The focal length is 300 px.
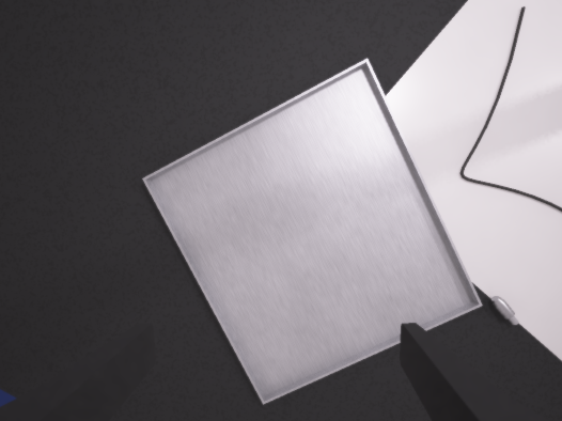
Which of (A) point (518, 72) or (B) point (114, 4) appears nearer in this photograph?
(A) point (518, 72)

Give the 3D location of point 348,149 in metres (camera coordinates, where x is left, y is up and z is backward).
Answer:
(-0.082, 0.072, -0.359)

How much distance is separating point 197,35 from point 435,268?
40.0 centimetres

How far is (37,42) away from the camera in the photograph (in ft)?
1.269

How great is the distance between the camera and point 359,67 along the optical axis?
35.1 cm

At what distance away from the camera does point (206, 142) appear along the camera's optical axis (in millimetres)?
375

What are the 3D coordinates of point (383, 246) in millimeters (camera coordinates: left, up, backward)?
(-125, -45, -360)

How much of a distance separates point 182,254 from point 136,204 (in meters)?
0.085

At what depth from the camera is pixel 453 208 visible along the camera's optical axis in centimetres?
35.4

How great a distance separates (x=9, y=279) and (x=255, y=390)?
1.158 ft

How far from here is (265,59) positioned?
366 millimetres

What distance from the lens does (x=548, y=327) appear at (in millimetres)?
350

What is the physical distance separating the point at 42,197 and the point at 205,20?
29.8cm

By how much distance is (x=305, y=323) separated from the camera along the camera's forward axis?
14.62 inches

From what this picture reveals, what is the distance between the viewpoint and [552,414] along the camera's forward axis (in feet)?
1.161

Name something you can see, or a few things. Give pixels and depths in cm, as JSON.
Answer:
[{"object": "tray", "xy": [313, 234], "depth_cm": 36.6}, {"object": "plug", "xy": [504, 309], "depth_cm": 34.0}]
